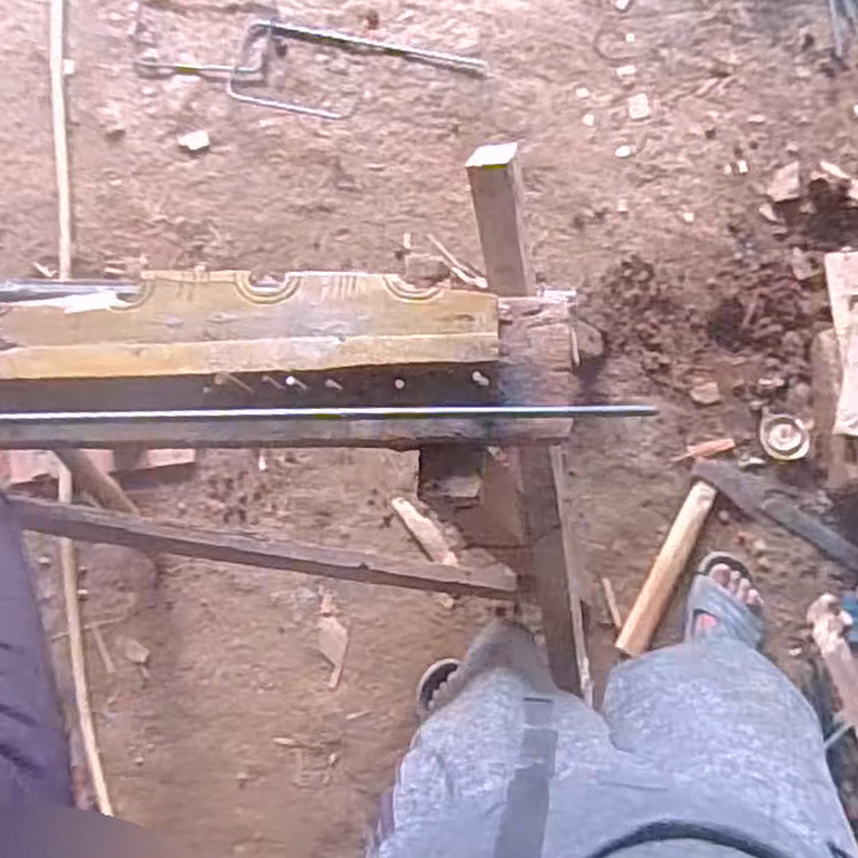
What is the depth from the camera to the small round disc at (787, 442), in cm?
136.5
